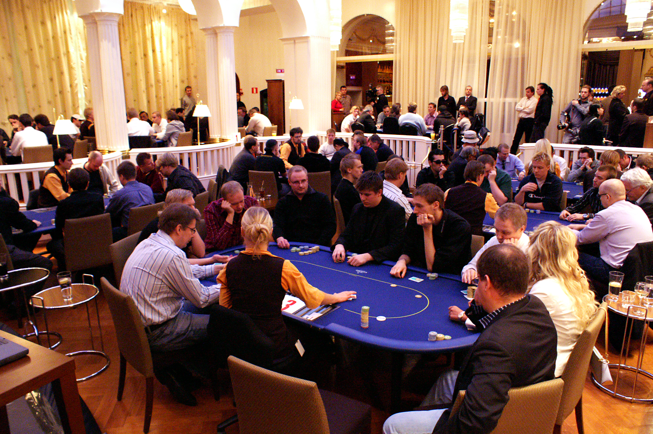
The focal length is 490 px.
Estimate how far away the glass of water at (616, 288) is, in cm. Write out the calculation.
Endpoints: (617, 271), (612, 301)
True size ~ 20.1 cm
Size in the image = sqrt((617 - 612)**2 + (301 - 271)**2) = 30 px
Depth = focal length * true size / size in the image = 490 * 20.1 / 30 = 328.3 cm
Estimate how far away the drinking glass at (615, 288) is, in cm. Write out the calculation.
Endpoints: (617, 271), (612, 301)
True size ~ 20.1 cm
Size in the image = sqrt((617 - 612)**2 + (301 - 271)**2) = 30 px
Depth = focal length * true size / size in the image = 490 * 20.1 / 30 = 328.3 cm
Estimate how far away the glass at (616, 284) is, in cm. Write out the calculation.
Endpoints: (617, 271), (613, 301)
True size ~ 20.2 cm
Size in the image = sqrt((617 - 613)**2 + (301 - 271)**2) = 30 px
Depth = focal length * true size / size in the image = 490 * 20.2 / 30 = 329.9 cm
